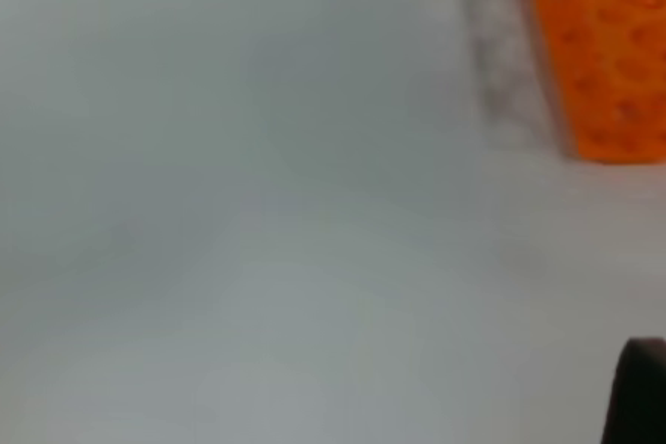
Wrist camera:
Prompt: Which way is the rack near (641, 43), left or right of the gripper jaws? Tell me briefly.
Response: Looks like right.

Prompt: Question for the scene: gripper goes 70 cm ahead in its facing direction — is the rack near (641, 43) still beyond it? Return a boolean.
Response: False

